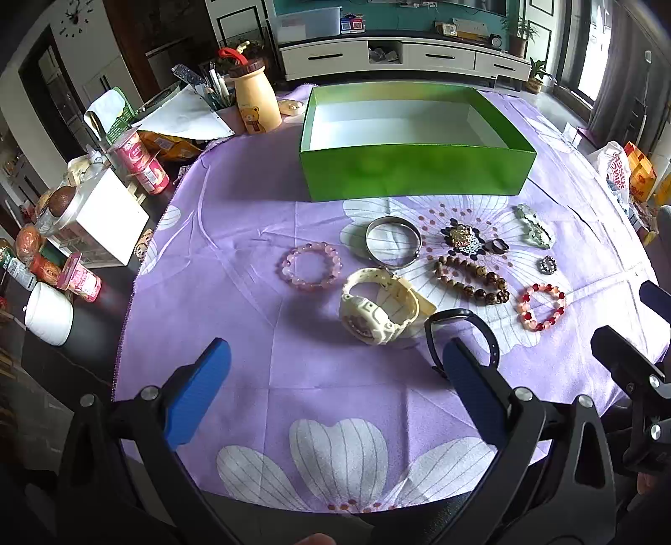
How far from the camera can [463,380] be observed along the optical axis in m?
0.090

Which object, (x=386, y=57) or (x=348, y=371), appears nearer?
(x=348, y=371)

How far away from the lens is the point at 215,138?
35.9 centimetres

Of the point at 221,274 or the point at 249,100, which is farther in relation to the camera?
the point at 249,100

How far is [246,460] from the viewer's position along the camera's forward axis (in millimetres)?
162

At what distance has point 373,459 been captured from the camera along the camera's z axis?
0.155 meters

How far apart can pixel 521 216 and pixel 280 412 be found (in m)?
0.341

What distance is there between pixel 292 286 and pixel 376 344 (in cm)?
9.9

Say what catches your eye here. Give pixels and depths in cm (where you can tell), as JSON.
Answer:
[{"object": "chunky cream plastic watch", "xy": [379, 310], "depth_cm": 18.3}, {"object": "green box", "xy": [415, 171], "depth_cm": 25.7}, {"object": "plain metal bangle", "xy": [393, 242]}]

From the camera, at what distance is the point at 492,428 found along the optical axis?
0.200ft

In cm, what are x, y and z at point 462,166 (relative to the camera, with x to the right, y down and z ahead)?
(14.0, -11.0, 24.4)

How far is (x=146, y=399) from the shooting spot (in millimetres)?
59

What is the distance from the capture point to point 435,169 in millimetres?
252

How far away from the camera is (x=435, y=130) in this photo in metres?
0.361

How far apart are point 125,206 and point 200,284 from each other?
0.207 metres

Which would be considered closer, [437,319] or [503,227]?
[437,319]

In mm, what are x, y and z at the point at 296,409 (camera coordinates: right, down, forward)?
(-32, 117, 185)

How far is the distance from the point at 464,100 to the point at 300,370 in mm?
475
